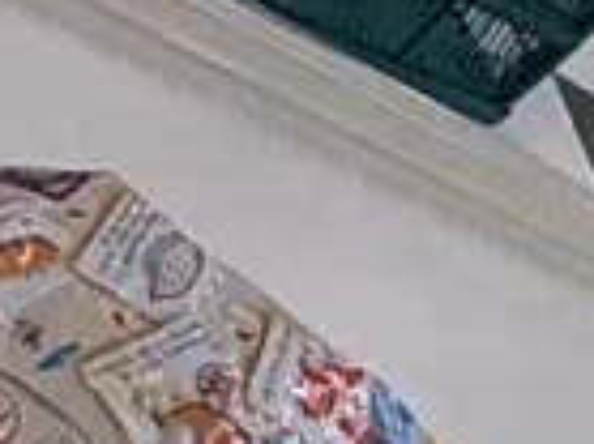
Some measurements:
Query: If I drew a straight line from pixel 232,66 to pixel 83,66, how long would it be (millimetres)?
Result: 75
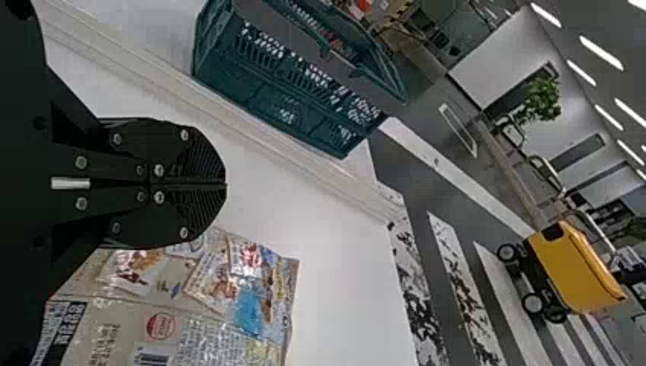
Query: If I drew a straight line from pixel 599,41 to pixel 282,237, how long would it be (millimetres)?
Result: 9170
